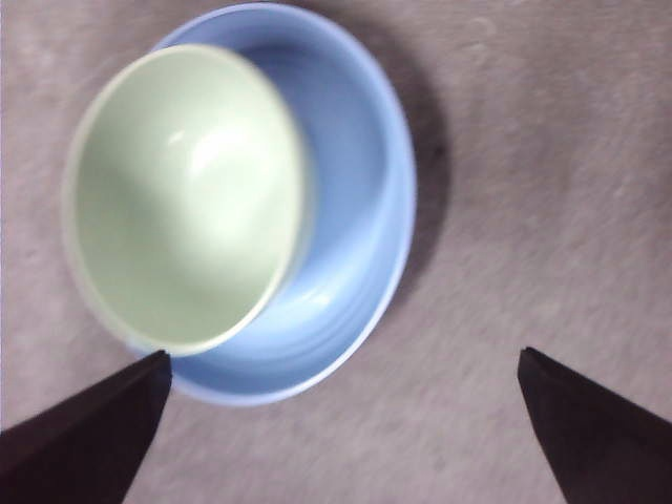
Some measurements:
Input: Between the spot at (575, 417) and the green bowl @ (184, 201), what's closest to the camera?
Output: Should be the spot at (575, 417).
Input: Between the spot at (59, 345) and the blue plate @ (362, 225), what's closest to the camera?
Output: Should be the blue plate @ (362, 225).
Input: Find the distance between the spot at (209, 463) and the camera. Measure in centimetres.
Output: About 28.3 centimetres.
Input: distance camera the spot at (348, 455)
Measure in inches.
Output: Around 9.8 inches.
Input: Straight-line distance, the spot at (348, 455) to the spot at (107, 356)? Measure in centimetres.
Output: Somewhere around 17.5 centimetres.
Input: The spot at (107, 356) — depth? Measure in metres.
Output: Somewhere near 0.314 metres.
